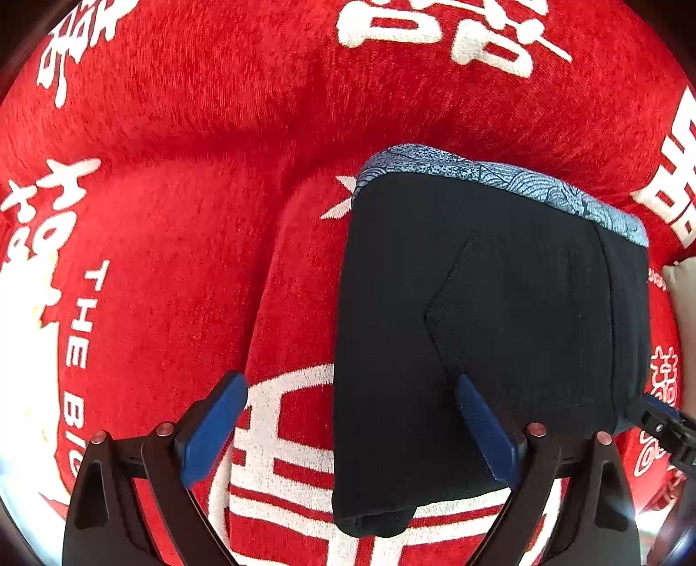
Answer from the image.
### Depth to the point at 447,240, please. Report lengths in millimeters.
128 millimeters.

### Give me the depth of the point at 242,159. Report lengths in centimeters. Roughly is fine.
The depth is 22 centimeters.

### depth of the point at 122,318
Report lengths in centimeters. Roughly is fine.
It's roughly 16 centimeters from the lens.

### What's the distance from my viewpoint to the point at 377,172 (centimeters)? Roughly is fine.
14 centimeters.

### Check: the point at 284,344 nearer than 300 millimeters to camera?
Yes.

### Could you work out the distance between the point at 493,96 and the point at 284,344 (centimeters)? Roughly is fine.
Approximately 24 centimeters.

